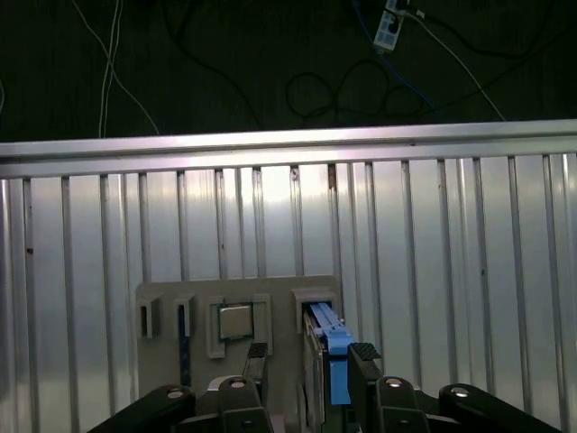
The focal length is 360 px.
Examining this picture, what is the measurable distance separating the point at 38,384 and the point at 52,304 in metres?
0.084

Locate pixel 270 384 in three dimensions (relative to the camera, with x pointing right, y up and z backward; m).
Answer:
(-0.016, -0.167, -0.364)

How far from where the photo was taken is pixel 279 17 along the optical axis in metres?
1.229

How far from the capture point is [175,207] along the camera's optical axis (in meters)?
0.375

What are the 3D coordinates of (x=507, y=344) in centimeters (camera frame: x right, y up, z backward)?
(24.0, -13.4, -38.5)

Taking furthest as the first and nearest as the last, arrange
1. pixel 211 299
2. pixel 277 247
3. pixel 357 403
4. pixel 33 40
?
pixel 33 40
pixel 277 247
pixel 211 299
pixel 357 403

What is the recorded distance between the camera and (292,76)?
48.31 inches

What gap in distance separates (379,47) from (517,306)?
3.632 feet

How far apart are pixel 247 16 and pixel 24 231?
1.123 m

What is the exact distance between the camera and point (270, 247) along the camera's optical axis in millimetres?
378

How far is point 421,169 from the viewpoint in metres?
0.387

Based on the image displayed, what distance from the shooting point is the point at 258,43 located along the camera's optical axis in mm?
1224

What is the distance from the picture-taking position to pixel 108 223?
37.5 cm

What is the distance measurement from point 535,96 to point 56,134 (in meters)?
1.679

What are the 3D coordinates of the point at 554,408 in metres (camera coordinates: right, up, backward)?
(0.291, -0.204, -0.385)

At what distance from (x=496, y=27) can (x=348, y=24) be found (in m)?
0.537

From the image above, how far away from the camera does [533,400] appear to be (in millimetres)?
385

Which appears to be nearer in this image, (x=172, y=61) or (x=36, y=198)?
(x=36, y=198)

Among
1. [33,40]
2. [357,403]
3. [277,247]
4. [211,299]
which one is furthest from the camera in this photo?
[33,40]

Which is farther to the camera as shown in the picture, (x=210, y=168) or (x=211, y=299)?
(x=210, y=168)

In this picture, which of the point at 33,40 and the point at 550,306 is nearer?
the point at 550,306

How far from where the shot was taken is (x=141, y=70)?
3.955 feet

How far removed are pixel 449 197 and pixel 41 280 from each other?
1.446 feet
